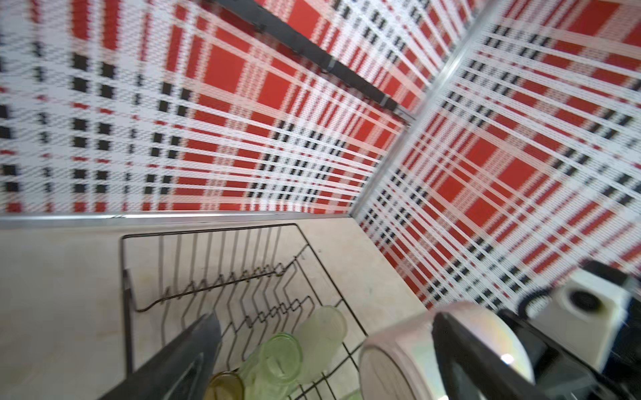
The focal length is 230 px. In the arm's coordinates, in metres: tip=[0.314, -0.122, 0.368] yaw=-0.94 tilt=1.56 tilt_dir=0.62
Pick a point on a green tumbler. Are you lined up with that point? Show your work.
Green tumbler: pixel (279, 357)
Going straight down, the gripper lands: below the picture
Error right in the picture ≈ 0.054 m
Error up in the picture ≈ 0.124 m
Picture right, in the arm's axes = (cos(yaw), sin(yaw)) = (cos(-0.94), sin(-0.94)) = (0.590, -0.808)
Picture up, in the arm's axes = (-sin(yaw), cos(yaw)) = (0.808, 0.590)
Move = error right * picture right + error up * picture up = 0.054 * (0.590, -0.808) + 0.124 * (0.808, 0.590) = (0.132, 0.030) m
Target = tip + move = (0.314, -0.122) + (0.132, 0.030) = (0.446, -0.092) m
Length of the move = sqrt(0.132^2 + 0.030^2) = 0.135 m
Lined up (within 0.02 m)? 0.135 >= 0.02, so no
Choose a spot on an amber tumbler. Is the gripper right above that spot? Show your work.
Amber tumbler: pixel (224, 386)
Going straight down, the gripper lands: below the picture
Error right in the picture ≈ -0.006 m
Error up in the picture ≈ 0.083 m
Picture right, in the arm's axes = (cos(yaw), sin(yaw)) = (cos(-0.94), sin(-0.94)) = (0.590, -0.808)
Picture up, in the arm's axes = (-sin(yaw), cos(yaw)) = (0.808, 0.590)
Move = error right * picture right + error up * picture up = -0.006 * (0.590, -0.808) + 0.083 * (0.808, 0.590) = (0.064, 0.054) m
Target = tip + move = (0.314, -0.122) + (0.064, 0.054) = (0.378, -0.068) m
Length of the move = sqrt(0.064^2 + 0.054^2) = 0.084 m
Lined up (within 0.02 m)? 0.084 >= 0.02, so no
